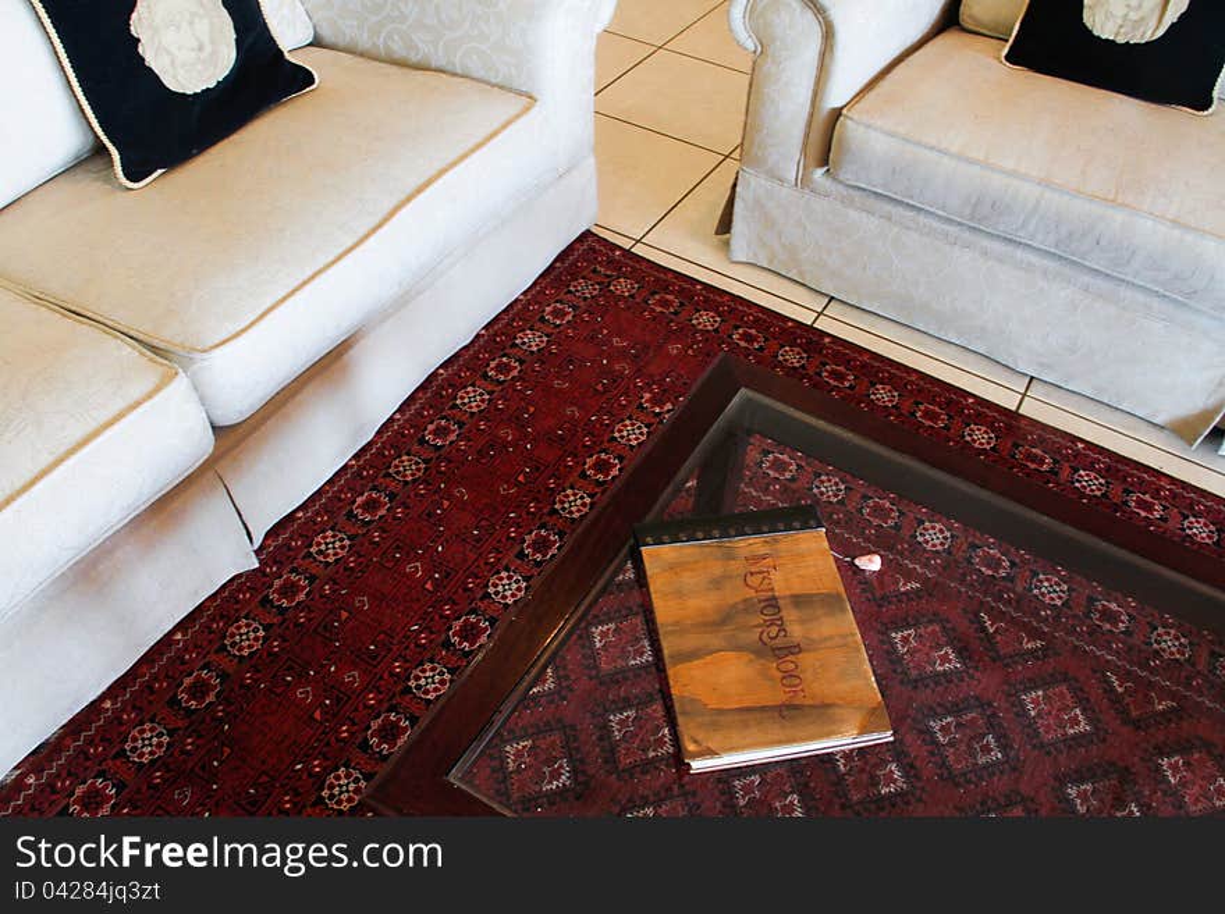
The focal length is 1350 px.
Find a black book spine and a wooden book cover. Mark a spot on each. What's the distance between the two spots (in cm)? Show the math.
Black book spine: pixel (728, 526), depth: about 145.1 cm
Wooden book cover: pixel (759, 639), depth: about 135.8 cm
Difference across the image: about 11.1 cm
Depth difference = 145.1 - 135.8 = 9.3 cm
Straight-line distance = sqrt(difference across the image^2 + depth difference^2) = sqrt(11.1^2 + 9.3^2) = 14.5 cm
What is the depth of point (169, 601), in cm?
168.4
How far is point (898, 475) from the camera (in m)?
1.528
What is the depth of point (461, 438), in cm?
196.2
